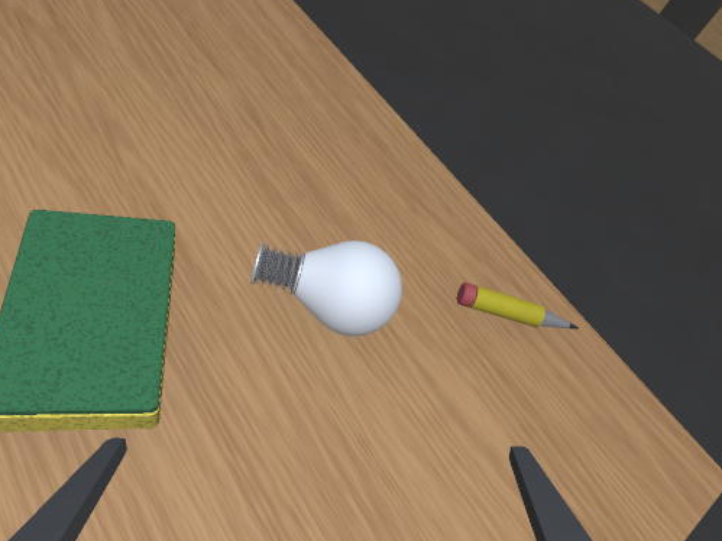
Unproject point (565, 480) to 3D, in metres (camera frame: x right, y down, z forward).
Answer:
(0.119, 0.123, 0.316)

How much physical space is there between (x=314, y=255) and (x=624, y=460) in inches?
9.06

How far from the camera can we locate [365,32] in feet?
1.817

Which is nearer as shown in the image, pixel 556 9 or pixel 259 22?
pixel 259 22

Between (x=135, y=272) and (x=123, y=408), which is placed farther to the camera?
(x=135, y=272)

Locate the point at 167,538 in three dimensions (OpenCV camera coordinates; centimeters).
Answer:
(-8.7, 12.1, 24.4)

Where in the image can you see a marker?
(510,307)

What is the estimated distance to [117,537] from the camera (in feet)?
0.785

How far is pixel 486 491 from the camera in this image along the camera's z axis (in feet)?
0.981

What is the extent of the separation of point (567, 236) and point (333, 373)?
250 mm

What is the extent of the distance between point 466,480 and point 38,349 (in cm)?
22.8

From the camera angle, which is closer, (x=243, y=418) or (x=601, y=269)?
(x=243, y=418)

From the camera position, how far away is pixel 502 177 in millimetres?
476

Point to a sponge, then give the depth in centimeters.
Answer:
(84,324), 26.3 centimeters

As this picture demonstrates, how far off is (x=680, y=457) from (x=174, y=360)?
0.321 m

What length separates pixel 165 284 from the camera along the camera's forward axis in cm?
28.8

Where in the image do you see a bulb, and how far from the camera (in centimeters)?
(337, 284), 29.4 centimeters

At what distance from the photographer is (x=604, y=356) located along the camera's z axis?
1.252 feet

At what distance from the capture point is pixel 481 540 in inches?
11.12

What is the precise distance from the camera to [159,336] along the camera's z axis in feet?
0.887
